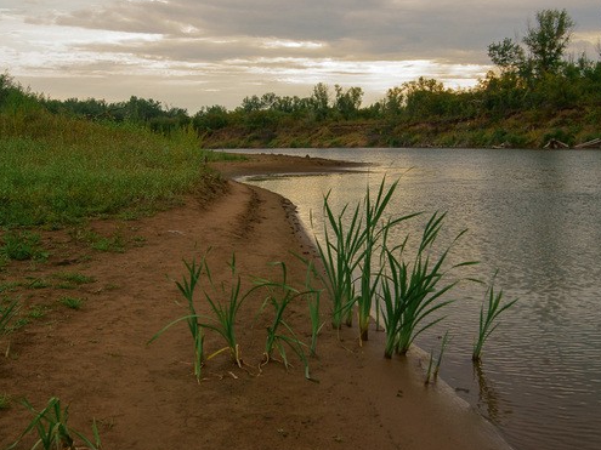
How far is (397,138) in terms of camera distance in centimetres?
5780

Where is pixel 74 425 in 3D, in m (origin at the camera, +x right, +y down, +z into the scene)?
(-1.08, 0.96, 3.02)

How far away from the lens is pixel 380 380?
401cm

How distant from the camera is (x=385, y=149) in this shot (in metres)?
54.9

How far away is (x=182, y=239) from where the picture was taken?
25.0 feet

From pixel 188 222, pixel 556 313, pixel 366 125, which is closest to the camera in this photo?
pixel 556 313

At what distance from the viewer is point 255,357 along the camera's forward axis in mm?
4138

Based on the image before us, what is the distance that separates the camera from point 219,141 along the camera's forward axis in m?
73.9

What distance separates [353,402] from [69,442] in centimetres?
159

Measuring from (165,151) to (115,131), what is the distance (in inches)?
126

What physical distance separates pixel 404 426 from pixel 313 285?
9.51 feet

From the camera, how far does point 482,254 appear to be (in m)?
8.10

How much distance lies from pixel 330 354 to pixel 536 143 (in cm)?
4335

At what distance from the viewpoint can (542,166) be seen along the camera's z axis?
25.7m

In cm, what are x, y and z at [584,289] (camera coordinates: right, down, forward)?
(294, 67, 635)

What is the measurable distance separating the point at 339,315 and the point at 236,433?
1.73 metres

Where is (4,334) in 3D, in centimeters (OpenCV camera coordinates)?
(-188, 69, 403)

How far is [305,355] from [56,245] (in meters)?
3.52

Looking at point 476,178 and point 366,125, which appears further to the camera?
point 366,125

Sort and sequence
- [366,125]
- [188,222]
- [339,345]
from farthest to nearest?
[366,125], [188,222], [339,345]

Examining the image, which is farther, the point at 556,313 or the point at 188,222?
the point at 188,222

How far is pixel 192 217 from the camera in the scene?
30.8 feet

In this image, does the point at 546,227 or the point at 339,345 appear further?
the point at 546,227
